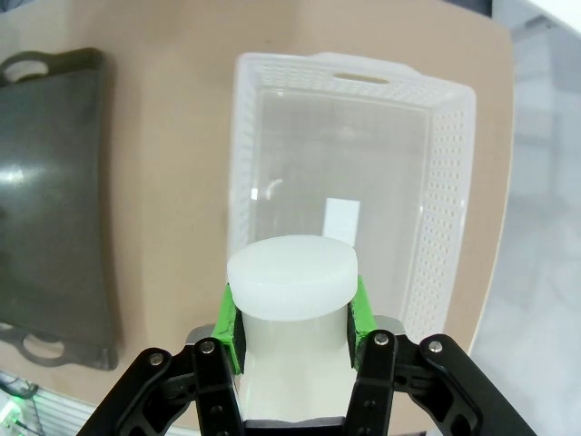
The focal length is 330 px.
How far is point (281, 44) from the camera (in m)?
0.30
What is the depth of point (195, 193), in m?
0.33
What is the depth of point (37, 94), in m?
0.29
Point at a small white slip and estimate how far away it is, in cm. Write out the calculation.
Location: (342, 221)
Opposite edges: (324, 220), (357, 224)
Apparent size = sqrt((357 - 324)^2 + (224 - 220)^2) = 33 px
True size: about 3.6 cm
Distance from the camera = focal length * true size / apparent size = 330 * 3.6 / 33 = 36.0 cm
